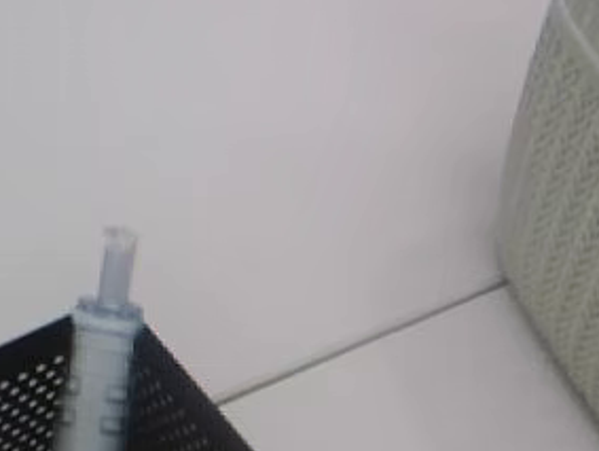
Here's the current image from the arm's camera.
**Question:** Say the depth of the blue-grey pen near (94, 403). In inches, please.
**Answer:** 5.9in

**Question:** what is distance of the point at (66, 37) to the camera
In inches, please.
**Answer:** 15.0in

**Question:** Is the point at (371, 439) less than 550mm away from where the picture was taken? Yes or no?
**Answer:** Yes

